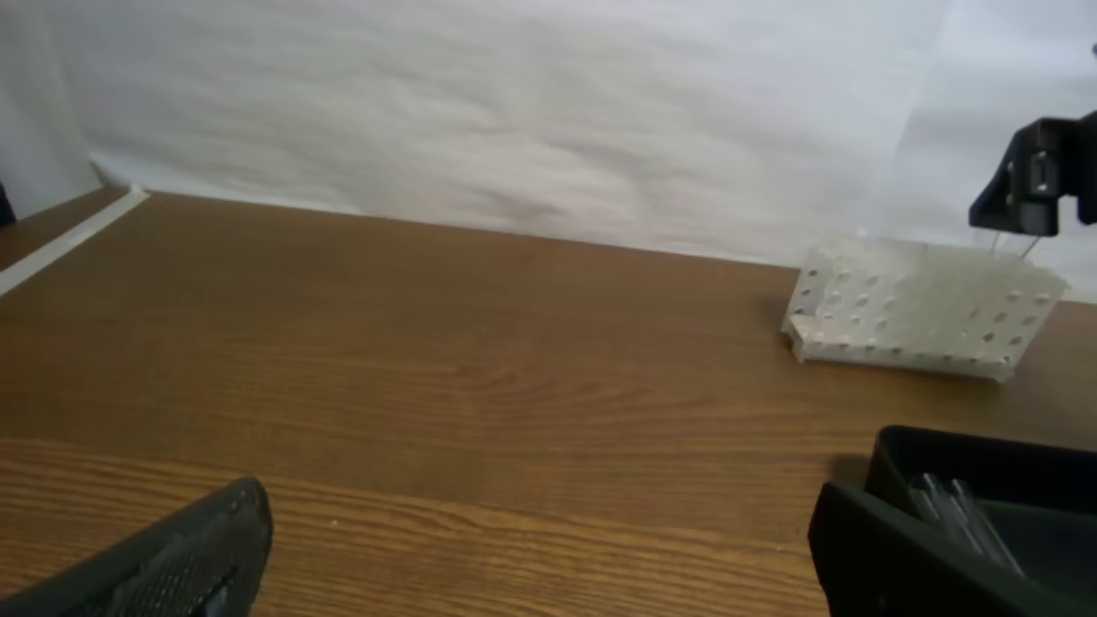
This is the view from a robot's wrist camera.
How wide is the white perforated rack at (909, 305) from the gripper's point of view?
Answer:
around 10.3 centimeters
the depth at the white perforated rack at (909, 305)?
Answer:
around 44.3 centimeters
